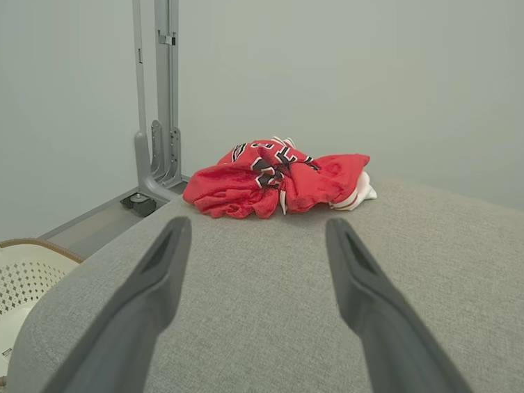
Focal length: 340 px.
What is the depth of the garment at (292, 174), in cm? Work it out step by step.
True size ≈ 22.9 cm
Endpoints: (187, 185), (363, 168)
Size in the image = √((363 - 187)² + (185 - 168)²) = 177 px
Distance from the camera = focal length × true size / size in the image = 340 × 22.9 / 177 = 44.0 cm
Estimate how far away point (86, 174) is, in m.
0.85
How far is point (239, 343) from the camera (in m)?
0.26
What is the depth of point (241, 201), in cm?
40.3
